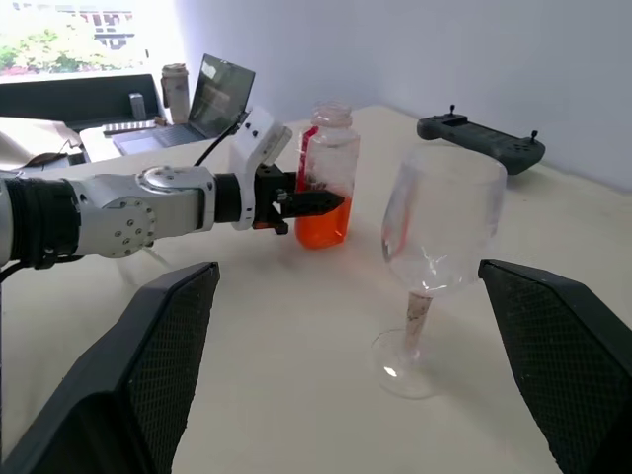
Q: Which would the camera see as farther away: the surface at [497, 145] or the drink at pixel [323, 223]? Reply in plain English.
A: That would be the surface at [497, 145].
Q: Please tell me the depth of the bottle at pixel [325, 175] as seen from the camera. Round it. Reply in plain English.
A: Looks like 15 inches.
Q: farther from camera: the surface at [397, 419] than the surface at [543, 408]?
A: Yes.
